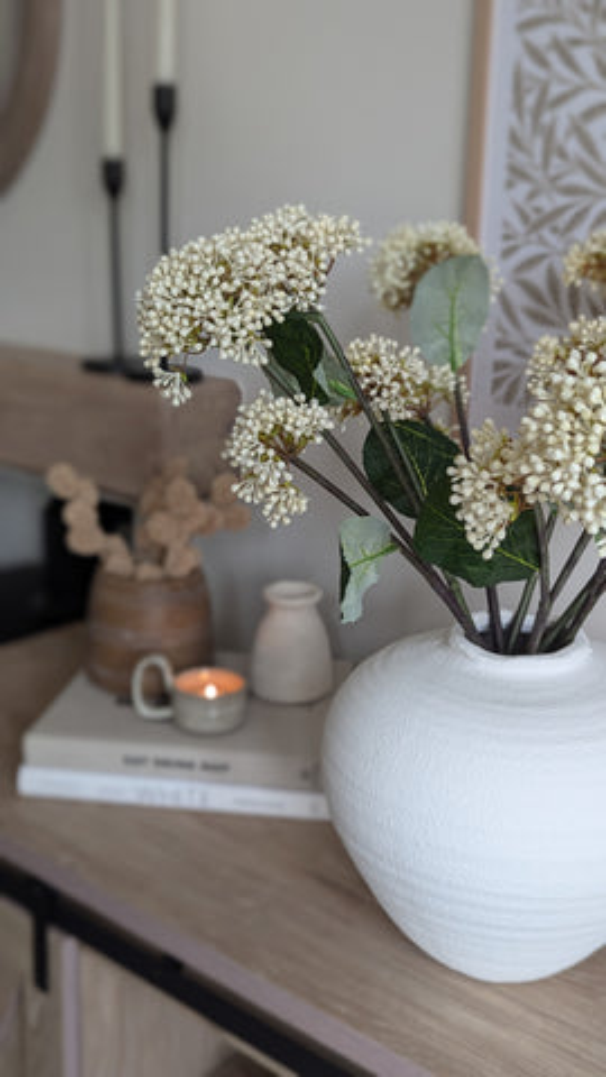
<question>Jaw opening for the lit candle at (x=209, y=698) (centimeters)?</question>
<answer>6cm</answer>
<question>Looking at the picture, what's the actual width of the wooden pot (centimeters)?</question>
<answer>12cm</answer>
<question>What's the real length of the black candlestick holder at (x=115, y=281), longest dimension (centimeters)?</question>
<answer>21cm</answer>
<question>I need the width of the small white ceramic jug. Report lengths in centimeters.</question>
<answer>7cm</answer>
